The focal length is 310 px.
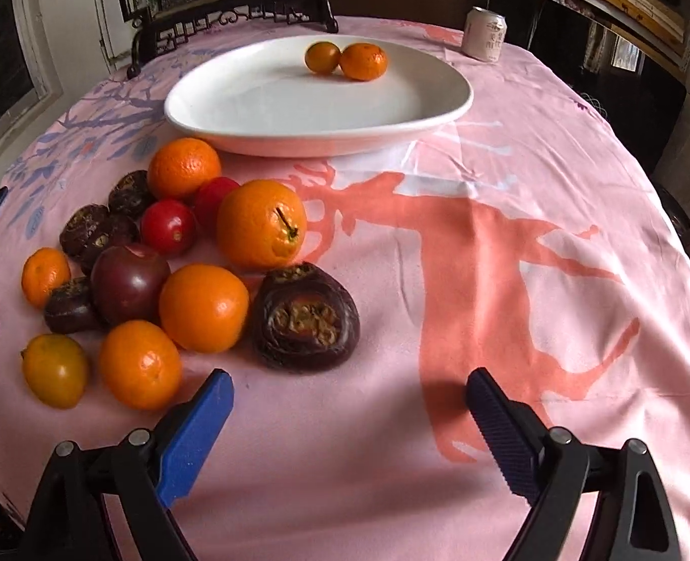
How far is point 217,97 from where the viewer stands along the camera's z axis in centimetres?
23.3

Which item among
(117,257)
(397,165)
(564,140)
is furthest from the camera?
(564,140)

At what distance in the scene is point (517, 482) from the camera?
6.3 cm

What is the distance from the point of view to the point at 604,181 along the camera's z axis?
0.621ft

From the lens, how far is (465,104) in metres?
0.18

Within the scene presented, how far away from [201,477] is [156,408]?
0.03 m

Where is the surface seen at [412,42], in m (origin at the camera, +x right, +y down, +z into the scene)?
(0.104, -0.376, 0.375)

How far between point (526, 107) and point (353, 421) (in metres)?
0.34

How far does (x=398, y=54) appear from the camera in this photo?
0.863ft

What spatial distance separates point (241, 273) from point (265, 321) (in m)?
0.03

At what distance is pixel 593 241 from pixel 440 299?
5.02 inches

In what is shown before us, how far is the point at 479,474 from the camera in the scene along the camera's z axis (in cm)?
8.9

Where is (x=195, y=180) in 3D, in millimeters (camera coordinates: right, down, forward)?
(-79, -53, 143)

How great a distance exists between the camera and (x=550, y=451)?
0.195 feet

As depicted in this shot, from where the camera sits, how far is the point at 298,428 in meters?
0.10

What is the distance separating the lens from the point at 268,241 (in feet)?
0.39

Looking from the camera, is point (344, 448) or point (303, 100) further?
point (303, 100)

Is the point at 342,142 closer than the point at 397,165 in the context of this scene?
Yes

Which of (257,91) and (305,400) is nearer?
(305,400)

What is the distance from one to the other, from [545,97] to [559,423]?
38.2 cm

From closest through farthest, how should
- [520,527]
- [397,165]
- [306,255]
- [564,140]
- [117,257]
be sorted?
[520,527], [117,257], [306,255], [397,165], [564,140]

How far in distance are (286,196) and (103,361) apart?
0.332 feet

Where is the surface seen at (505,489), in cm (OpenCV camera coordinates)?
(5.8, 7.6, 8.3)
